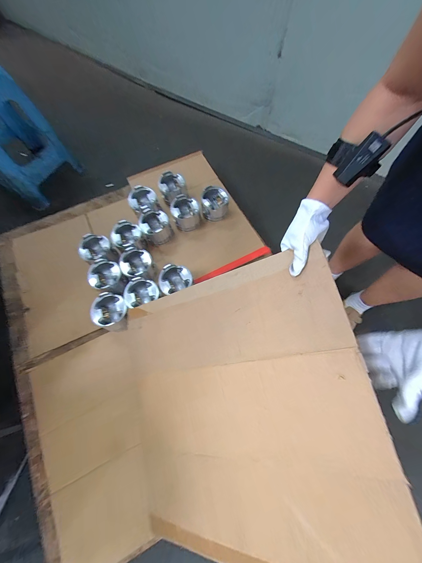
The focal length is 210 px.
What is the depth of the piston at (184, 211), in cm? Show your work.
Edge pixels: (186, 195), (186, 232)
Physical size ≈ 15.2 cm
Apparent size = 232 - 195 = 37 px
Distance = focal length * physical size / apparent size = 210 * 15.2 / 37 = 86.3 cm
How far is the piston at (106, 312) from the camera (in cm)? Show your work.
Edge pixels: (109, 293), (109, 331)
Physical size ≈ 12.8 cm
Apparent size = 331 - 293 = 38 px
Distance = focal length * physical size / apparent size = 210 * 12.8 / 38 = 70.7 cm
